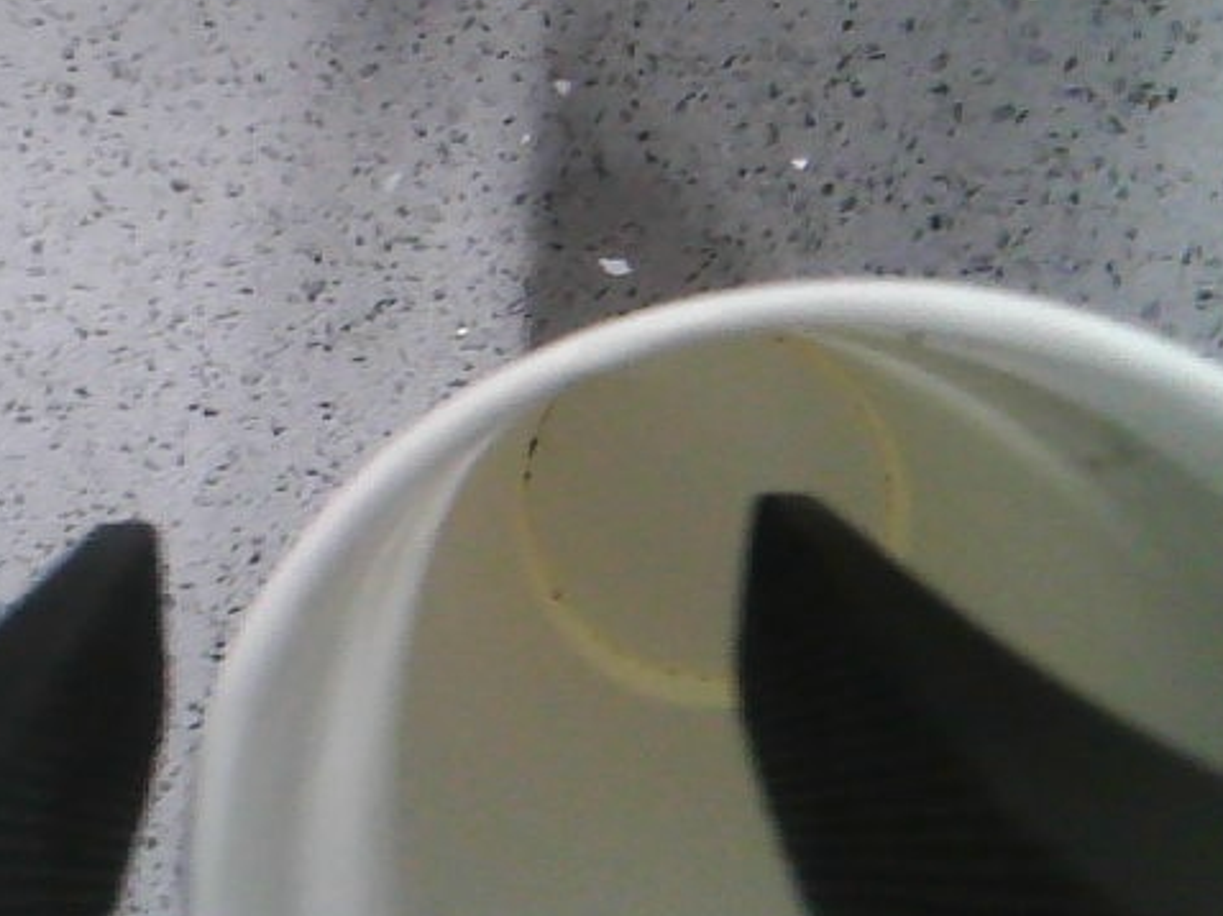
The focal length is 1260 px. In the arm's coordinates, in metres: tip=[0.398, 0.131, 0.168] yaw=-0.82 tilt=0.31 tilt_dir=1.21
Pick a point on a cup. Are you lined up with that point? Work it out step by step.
Cup: at (472, 738)
Spot straight below the gripper: (496, 458)
Error right in the image ≈ -0.001 m
Error up in the image ≈ -0.033 m
Image right, in the arm's axes = (cos(yaw), sin(yaw)) = (cos(-0.82), sin(-0.82)) = (0.682, -0.731)
Image up, in the arm's axes = (-sin(yaw), cos(yaw)) = (0.731, 0.682)
Move = error right × image right + error up × image up = -0.001 × (0.682, -0.731) + (-0.033) × (0.731, 0.682) = (-0.025, -0.022) m
New position = tip + move = (0.398, 0.131) + (-0.025, -0.022) = (0.373, 0.109) m
Distance to move = √((-0.025)² + (-0.022)²) = 0.033 m
Lined up (within 0.02 m)? 0.033 ≥ 0.02, so no
